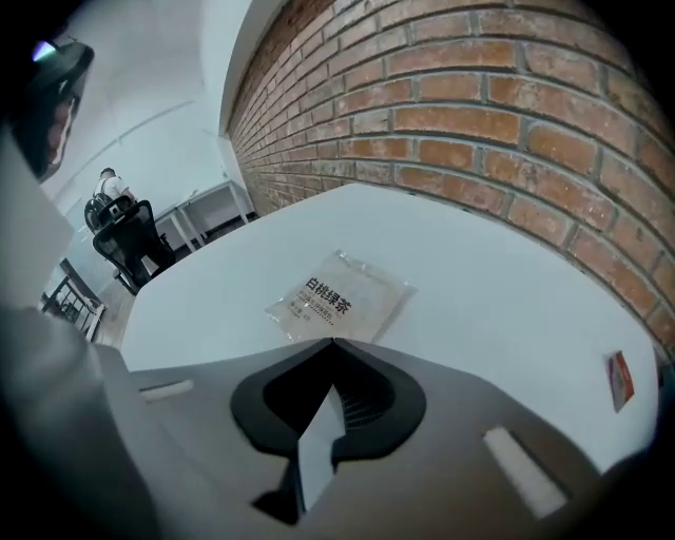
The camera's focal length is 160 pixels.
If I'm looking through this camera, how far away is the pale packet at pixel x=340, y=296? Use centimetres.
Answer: around 13.0 cm
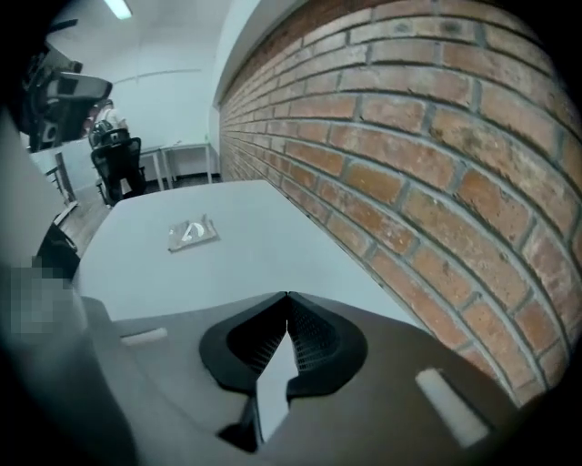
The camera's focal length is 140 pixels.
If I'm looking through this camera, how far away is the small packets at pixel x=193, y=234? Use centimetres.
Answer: around 24.1 cm
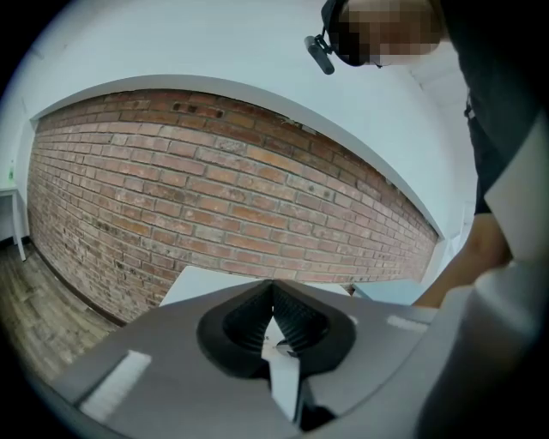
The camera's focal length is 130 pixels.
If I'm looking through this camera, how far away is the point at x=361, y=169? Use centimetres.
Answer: around 57.1 cm
